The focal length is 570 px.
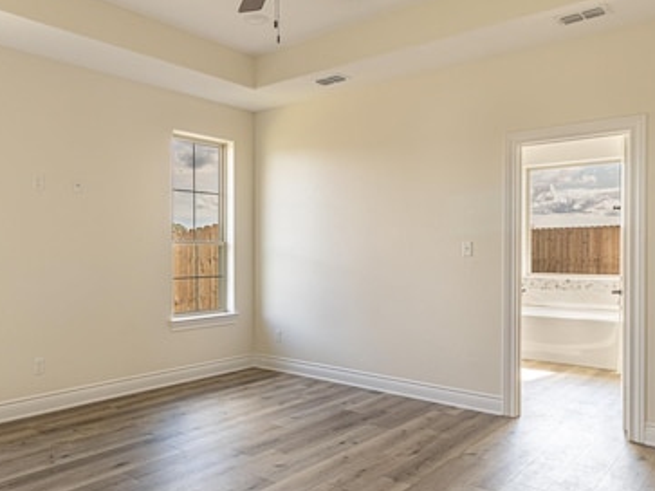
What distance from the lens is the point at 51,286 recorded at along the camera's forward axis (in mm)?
4359

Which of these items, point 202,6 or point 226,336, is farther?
point 226,336

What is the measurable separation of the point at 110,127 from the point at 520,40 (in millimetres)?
3351

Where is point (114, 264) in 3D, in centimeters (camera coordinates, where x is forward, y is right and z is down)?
(483, -188, 17)

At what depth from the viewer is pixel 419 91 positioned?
5.04m

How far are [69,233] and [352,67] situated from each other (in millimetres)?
2726

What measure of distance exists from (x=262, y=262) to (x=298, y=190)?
2.99 ft

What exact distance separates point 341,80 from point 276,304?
2.40 meters

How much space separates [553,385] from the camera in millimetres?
5639

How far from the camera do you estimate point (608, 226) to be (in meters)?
7.23

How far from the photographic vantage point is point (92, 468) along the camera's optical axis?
3.23 meters

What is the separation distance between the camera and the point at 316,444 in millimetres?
3777

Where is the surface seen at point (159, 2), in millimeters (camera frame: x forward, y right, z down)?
(4106, -1247, -1793)

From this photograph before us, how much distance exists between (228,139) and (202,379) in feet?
8.17

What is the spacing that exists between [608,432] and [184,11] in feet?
14.4

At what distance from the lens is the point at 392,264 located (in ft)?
17.1

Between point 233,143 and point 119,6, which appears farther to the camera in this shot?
point 233,143

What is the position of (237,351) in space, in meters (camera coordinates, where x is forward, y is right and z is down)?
(6.03, -0.99, 1.14)

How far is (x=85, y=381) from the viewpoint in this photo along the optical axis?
4.59 m

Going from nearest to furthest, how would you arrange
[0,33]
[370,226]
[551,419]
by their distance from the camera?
[0,33] → [551,419] → [370,226]

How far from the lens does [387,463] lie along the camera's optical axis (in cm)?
350

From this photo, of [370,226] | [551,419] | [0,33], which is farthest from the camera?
[370,226]

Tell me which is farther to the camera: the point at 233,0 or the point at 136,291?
the point at 136,291
